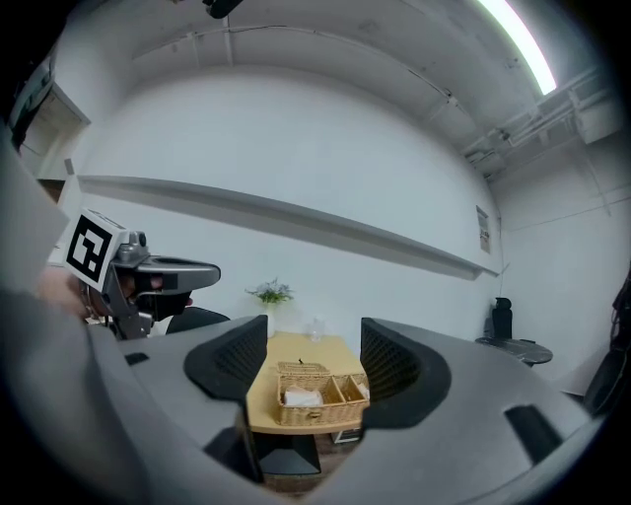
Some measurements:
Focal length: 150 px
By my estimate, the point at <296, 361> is 58 centimeters from the camera.
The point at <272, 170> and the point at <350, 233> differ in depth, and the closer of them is the point at <272, 170>.
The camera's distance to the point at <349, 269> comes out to 98 centimeters.
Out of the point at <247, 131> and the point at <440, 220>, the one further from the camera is the point at <440, 220>.
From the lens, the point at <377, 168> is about 96 centimeters away.
